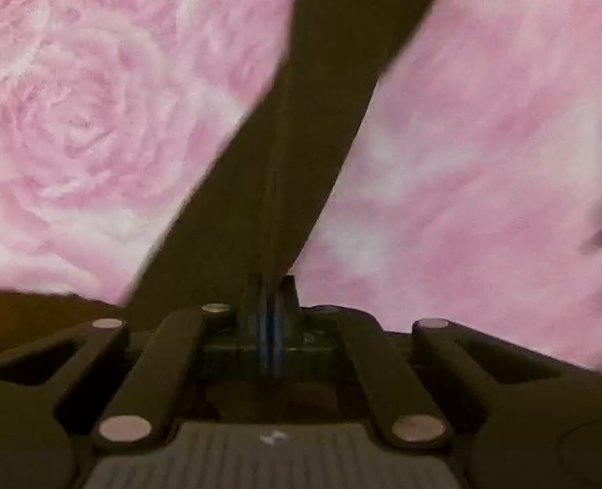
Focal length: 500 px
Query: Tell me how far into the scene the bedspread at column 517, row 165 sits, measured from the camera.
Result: 26.7 cm.
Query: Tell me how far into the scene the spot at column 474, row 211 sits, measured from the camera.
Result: 26.3 cm.
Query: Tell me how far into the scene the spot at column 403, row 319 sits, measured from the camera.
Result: 25.7 cm.
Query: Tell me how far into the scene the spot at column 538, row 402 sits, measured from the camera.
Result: 7.0 cm.
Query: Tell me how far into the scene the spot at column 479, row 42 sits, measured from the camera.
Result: 27.5 cm.
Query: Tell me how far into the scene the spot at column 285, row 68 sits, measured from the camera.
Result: 27.1 cm.
